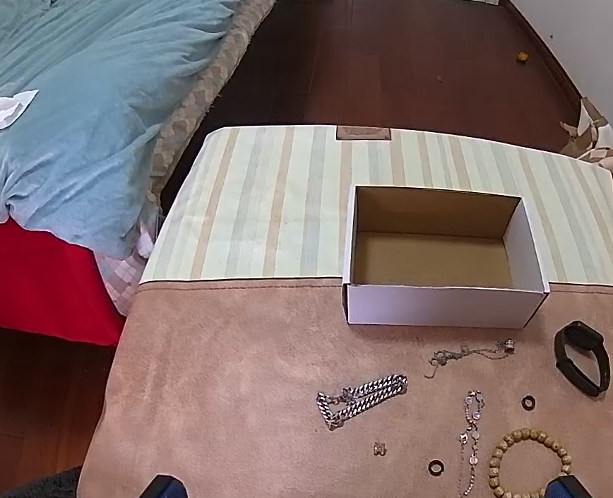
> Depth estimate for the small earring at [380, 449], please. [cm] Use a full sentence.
The small earring at [380, 449] sits 33.2 centimeters from the camera.
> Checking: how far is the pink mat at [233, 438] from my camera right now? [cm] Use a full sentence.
The depth of the pink mat at [233, 438] is 35.4 centimeters.
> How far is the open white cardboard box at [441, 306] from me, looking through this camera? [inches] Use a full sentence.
Looking through the camera, the open white cardboard box at [441, 306] is about 14.6 inches away.
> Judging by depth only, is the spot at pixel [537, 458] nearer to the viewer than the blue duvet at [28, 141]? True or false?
True
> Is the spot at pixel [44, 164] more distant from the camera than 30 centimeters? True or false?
True
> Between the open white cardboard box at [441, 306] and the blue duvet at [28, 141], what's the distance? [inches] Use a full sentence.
The estimated distance from the blue duvet at [28, 141] to the open white cardboard box at [441, 306] is 20.3 inches.
